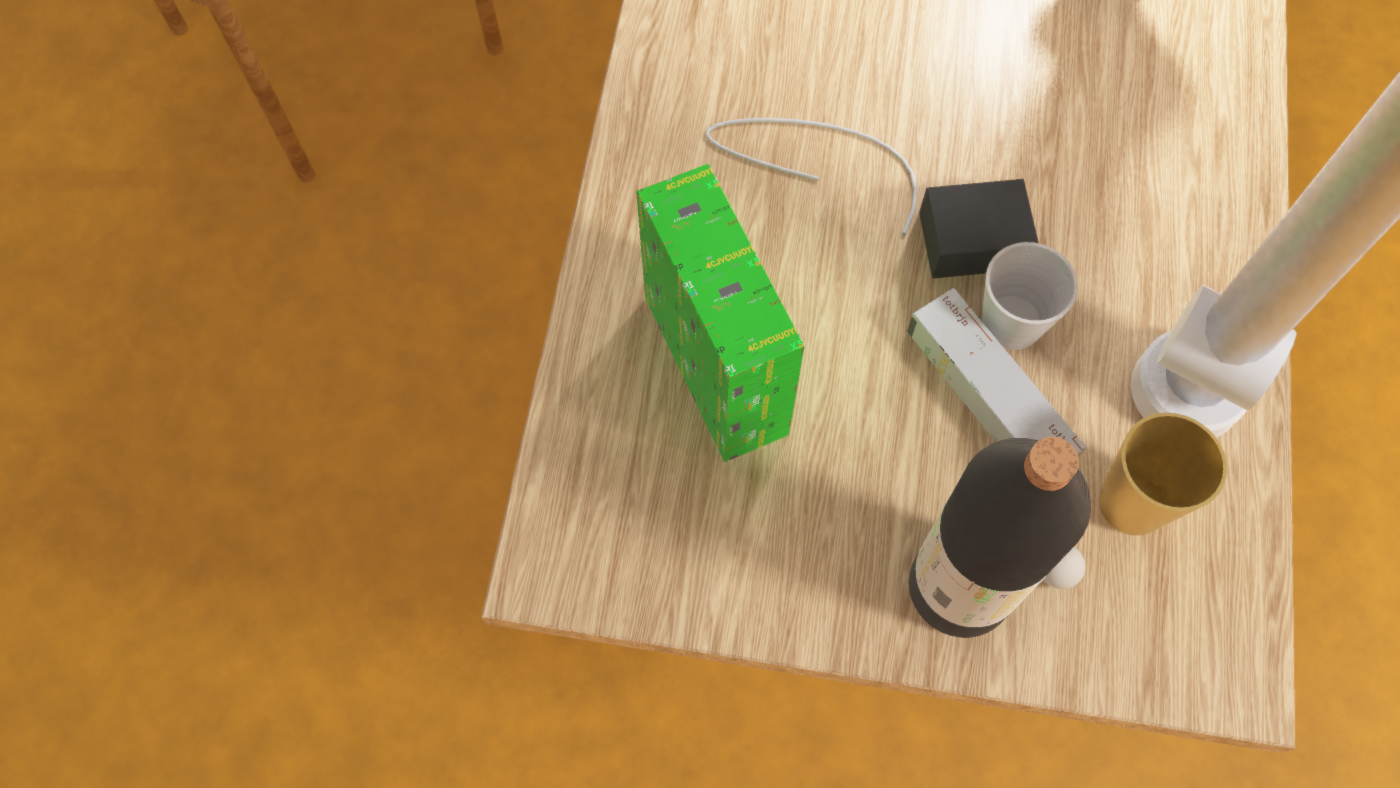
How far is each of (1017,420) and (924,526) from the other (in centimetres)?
11.9

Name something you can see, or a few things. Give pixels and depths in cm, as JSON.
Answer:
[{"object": "box", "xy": [974, 224], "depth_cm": 117.3}]

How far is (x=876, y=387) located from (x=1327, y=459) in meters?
1.08

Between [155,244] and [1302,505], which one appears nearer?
[1302,505]

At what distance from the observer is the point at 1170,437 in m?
1.06

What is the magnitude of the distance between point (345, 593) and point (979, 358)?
107.2cm

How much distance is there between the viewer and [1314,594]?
1841mm

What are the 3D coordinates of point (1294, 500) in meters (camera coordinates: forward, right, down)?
(1.894, 0.860, 0.154)

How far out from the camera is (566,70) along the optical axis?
7.161ft

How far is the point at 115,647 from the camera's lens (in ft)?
5.94

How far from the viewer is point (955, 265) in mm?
1182

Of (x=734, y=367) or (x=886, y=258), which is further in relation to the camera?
(x=886, y=258)

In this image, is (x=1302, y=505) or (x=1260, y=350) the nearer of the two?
(x=1260, y=350)

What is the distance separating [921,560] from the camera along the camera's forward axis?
1029mm

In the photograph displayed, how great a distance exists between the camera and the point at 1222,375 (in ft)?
3.42

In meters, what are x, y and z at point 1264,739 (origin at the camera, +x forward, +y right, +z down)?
(1.044, 0.450, 0.276)

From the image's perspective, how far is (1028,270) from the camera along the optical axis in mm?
1156

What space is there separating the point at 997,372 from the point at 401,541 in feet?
3.40
